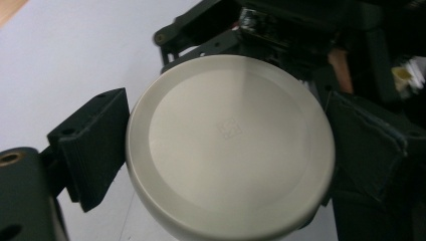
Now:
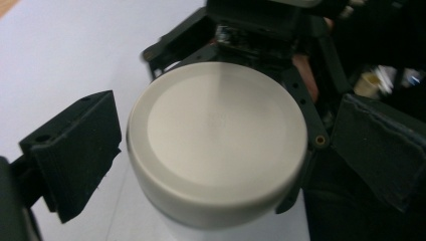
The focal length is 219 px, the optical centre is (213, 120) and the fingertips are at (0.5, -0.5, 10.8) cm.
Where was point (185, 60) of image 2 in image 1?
[202, 46]
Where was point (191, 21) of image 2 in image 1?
[211, 1]
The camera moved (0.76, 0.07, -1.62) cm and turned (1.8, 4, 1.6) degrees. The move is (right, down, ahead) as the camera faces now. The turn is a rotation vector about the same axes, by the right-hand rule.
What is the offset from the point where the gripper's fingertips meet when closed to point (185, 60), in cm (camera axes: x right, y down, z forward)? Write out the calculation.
Match in image 1: (202, 46)
Lens distortion: small
Corrected for the turn = (202, 46) rotated by (-1.8, -4, -1.6) degrees = (185, 54)
Parallax in y = 54 - 60 = -6 px, too small to triangulate
Depth ≈ 14.2 cm
Right of the camera = (x - centre x) × depth / focal length = (185 - 213) × 14.2 / 219 = -1.8 cm
Down from the camera = (y - centre y) × depth / focal length = (60 - 120) × 14.2 / 219 = -3.9 cm
From the fingertips = (right, down, depth) - fingertips = (-1.8, -3.9, 14.2) - (0.5, -0.5, 10.8) = (-2.3, -3.4, 3.4) cm
If I closed now, would that point be between the fingertips? no
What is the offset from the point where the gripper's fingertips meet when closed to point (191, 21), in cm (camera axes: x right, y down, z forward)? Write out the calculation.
Match in image 1: (211, 1)
Lens distortion: small
Corrected for the turn = (211, 1) rotated by (-1.8, -4, -1.6) degrees = (193, 10)
Parallax in y = 10 - 21 = -11 px
Pixels from centre = 10 - 120 = -110 px
Depth = (focal length × move down - pixels from centre × move ahead) / parallax = (219 × 0.07 - (-110) × (-1.62)) / (-11) = (15.33 - 178.2) / (-11) = -162.87 / (-11) = 14.8 cm
Right of the camera = (x - centre x) × depth / focal length = (191 - 213) × 14.8 / 219 = -1.5 cm
Down from the camera = (y - centre y) × depth / focal length = (21 - 120) × 14.8 / 219 = -6.7 cm
From the fingertips = (right, down, depth) - fingertips = (-1.5, -6.7, 14.8) - (0.5, -0.5, 10.8) = (-2.0, -6.2, 4.0) cm
If I closed now, would that point be between the fingertips? no
